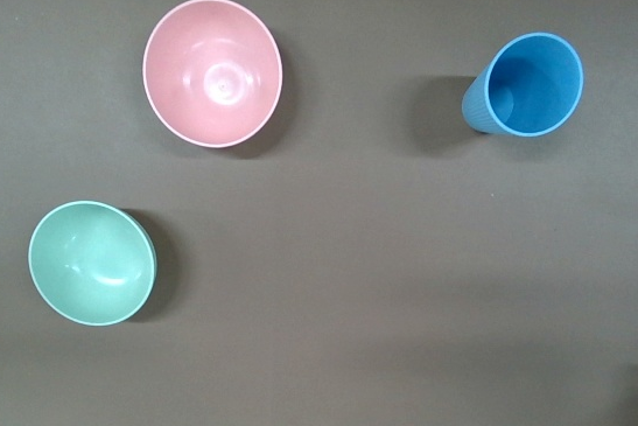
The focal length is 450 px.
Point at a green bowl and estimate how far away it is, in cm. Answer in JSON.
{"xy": [90, 256], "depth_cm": 52.1}
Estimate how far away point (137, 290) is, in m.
0.516
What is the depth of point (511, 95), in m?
0.474
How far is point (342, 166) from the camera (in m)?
0.499
